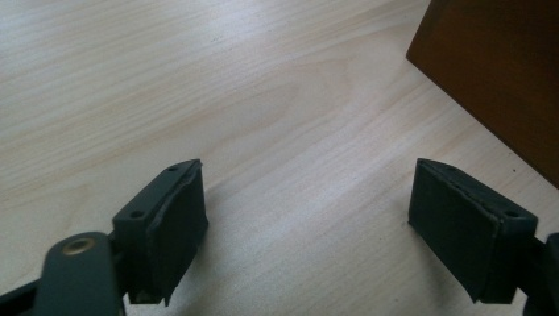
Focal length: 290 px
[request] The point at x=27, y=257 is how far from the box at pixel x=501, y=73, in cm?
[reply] 18.6 cm
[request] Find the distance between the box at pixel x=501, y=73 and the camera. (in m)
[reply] 0.108 m
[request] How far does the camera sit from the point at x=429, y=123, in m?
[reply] 0.127 m
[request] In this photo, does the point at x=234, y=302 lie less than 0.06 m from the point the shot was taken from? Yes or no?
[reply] No
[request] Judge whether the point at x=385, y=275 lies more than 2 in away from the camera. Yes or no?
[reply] Yes
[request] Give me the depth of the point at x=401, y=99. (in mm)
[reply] 133 mm
